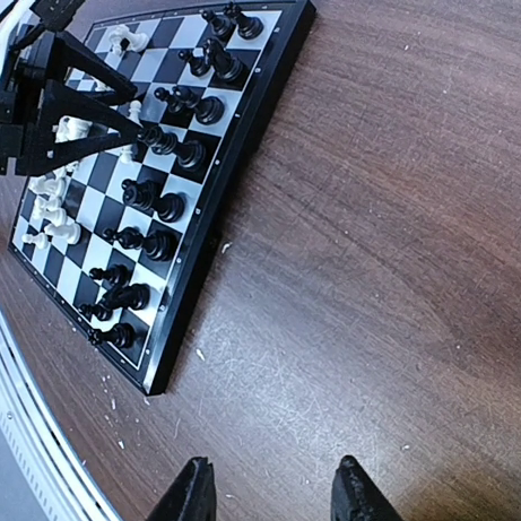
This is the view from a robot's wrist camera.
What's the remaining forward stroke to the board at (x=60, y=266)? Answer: 21.4 cm
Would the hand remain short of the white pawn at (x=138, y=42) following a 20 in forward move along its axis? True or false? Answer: false
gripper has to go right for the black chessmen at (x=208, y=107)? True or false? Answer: false
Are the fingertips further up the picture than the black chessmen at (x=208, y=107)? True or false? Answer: false
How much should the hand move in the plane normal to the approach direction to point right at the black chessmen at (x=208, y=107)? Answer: left 3.7 cm, up 8.9 cm
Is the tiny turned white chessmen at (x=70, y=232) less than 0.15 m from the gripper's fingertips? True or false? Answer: false
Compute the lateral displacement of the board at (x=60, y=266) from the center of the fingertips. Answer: left 18.0 cm
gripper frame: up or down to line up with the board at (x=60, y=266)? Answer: down
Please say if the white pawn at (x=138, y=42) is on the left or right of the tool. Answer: left
